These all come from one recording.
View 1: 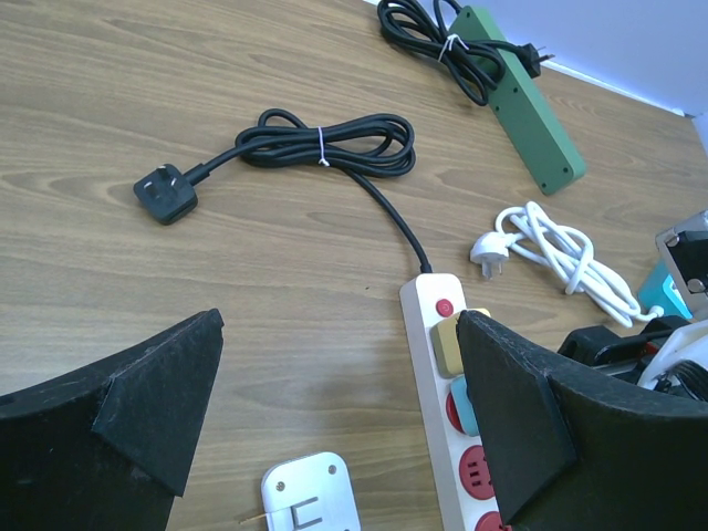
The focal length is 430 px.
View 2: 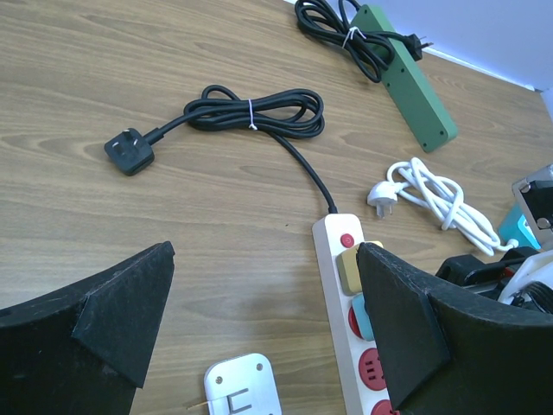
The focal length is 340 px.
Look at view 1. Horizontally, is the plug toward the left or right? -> Right.
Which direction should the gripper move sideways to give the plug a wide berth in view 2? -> Left.
